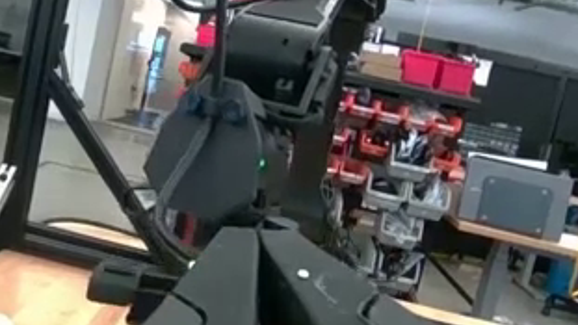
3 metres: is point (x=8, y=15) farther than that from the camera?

Yes

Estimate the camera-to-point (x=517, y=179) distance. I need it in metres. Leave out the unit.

2.22

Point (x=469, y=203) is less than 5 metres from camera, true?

Yes

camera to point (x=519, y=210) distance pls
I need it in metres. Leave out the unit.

2.23

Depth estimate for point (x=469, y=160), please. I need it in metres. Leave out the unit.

2.24

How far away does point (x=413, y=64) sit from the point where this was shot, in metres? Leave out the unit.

2.24

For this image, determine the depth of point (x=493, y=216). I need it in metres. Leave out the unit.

2.24

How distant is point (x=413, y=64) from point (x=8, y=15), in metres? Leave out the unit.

3.32

